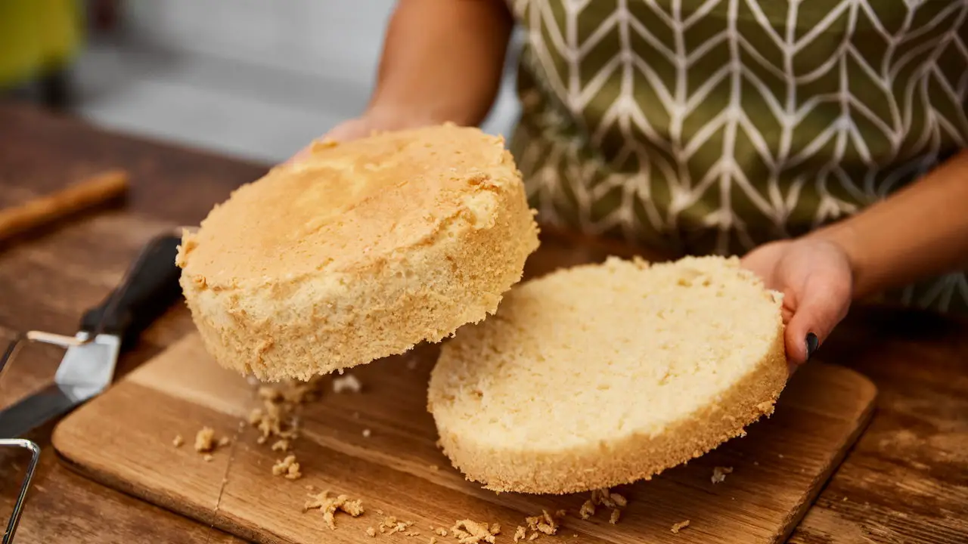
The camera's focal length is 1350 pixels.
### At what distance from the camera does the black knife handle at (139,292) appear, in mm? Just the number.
849

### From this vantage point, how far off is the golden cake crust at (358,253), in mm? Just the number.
660

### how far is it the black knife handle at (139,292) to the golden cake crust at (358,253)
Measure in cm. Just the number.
24.6

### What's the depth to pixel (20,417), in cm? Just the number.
75.2

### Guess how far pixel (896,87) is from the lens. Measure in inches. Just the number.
31.8

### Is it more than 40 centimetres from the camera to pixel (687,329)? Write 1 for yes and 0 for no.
1

